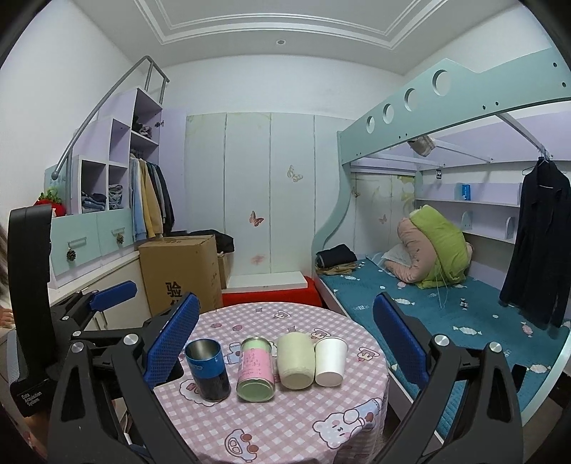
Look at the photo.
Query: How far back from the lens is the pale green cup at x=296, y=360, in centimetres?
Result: about 34.5 centimetres
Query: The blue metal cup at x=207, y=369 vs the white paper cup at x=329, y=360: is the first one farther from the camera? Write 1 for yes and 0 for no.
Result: 0
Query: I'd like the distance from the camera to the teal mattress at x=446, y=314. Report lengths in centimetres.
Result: about 91.8 centimetres
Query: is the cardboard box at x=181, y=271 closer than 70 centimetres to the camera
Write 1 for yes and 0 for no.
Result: 0
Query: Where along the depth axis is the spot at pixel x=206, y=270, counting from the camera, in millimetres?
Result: about 1192 millimetres
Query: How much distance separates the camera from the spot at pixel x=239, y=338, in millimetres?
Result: about 519 millimetres
